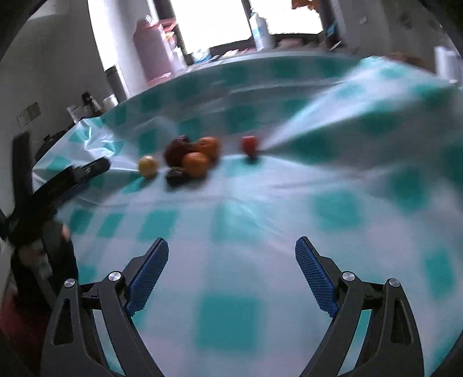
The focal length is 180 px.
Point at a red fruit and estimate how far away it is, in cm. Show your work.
Pixel: (249, 143)
Edges: (249, 135), (249, 157)
Span in the image = 157 - 135 = 22 px
Physical span ≈ 3.6 cm
Distance = focal length * physical span / span in the image = 180 * 3.6 / 22 = 29.5 cm
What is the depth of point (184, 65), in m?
0.827
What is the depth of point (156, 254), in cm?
9.2
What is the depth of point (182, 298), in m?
0.144
